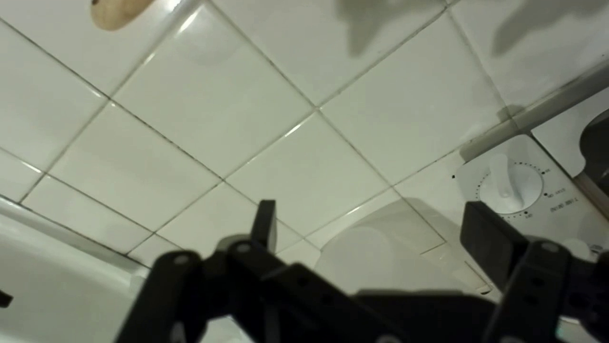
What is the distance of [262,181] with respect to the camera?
0.323 m

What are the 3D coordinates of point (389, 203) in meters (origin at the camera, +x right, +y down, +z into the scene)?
(0.082, 0.030, 0.345)

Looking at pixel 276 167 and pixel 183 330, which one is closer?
pixel 183 330

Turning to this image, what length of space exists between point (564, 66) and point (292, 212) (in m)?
0.253

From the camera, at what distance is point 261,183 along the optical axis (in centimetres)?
32.5

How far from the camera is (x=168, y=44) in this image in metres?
0.239

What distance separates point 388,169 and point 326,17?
0.479ft

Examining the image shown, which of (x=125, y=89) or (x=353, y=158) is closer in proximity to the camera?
(x=125, y=89)

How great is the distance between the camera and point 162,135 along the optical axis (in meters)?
0.287

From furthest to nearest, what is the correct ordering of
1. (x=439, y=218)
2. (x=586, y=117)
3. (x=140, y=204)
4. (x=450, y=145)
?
(x=439, y=218) > (x=140, y=204) > (x=450, y=145) > (x=586, y=117)

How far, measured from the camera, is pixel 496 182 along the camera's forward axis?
0.237 metres

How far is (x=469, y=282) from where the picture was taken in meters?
0.441

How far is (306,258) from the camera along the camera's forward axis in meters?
0.402

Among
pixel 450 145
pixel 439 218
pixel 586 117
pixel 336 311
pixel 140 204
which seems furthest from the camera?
pixel 439 218

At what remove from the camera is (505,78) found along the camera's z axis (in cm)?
26.1

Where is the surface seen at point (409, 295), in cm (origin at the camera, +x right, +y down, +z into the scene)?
(2.9, 3.4, 9.6)

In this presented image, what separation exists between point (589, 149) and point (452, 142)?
93 mm

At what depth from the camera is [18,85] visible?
0.256 metres

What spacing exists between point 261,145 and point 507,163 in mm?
186

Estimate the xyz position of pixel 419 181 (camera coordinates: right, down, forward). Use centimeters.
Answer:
(10.6, 0.8, 32.7)

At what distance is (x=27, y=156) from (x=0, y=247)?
0.399 ft

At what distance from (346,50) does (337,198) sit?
0.477ft

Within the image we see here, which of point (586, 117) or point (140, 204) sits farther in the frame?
point (140, 204)
